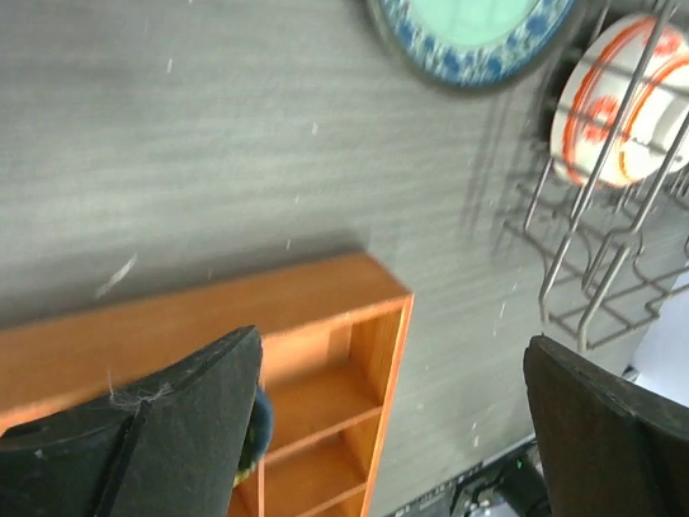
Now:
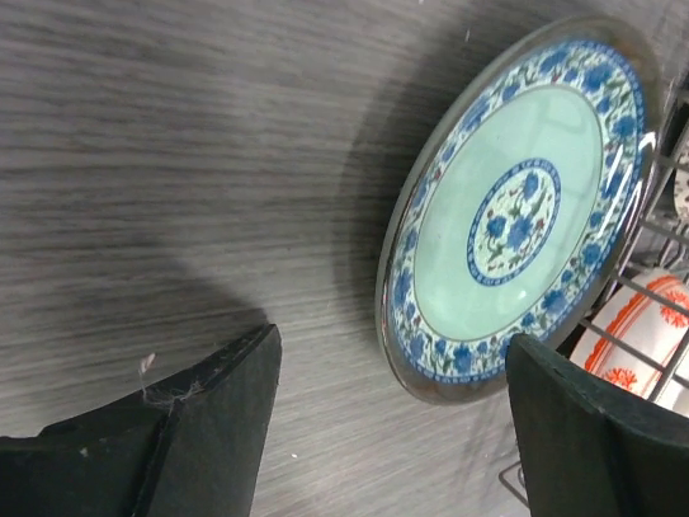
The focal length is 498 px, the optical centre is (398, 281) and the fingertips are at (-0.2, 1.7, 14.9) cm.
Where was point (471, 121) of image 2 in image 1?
out of view
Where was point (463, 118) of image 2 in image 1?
out of view
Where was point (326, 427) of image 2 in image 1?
[336, 110]
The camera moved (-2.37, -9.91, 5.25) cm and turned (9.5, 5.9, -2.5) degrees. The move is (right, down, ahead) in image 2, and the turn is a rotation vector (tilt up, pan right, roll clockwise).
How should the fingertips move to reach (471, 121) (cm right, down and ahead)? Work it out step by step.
In image 1: out of view, so can't triangulate
Estimated depth ≈ 15.0 cm
Right of the camera = (x − centre x) × depth ÷ focal length = (471 − 398) × 15.0 ÷ 498 = 2.2 cm
Down from the camera = (y − centre y) × depth ÷ focal length = (121 − 281) × 15.0 ÷ 498 = -4.8 cm
From the fingertips = (right, down, depth) − fingertips = (2.2, -4.8, 15.0) − (-0.2, 1.7, 14.9) = (2.4, -6.5, 0.1) cm
Between the fingers? no
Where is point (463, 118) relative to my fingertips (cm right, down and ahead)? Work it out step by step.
In image 1: out of view, so can't triangulate
Estimated depth ≈ 14.3 cm
Right of the camera = (x − centre x) × depth ÷ focal length = (463 − 398) × 14.3 ÷ 498 = 1.9 cm
Down from the camera = (y − centre y) × depth ÷ focal length = (118 − 281) × 14.3 ÷ 498 = -4.7 cm
From the fingertips = (right, down, depth) − fingertips = (1.9, -4.7, 14.3) − (-0.2, 1.7, 14.9) = (2.1, -6.4, -0.6) cm
Between the fingers? no
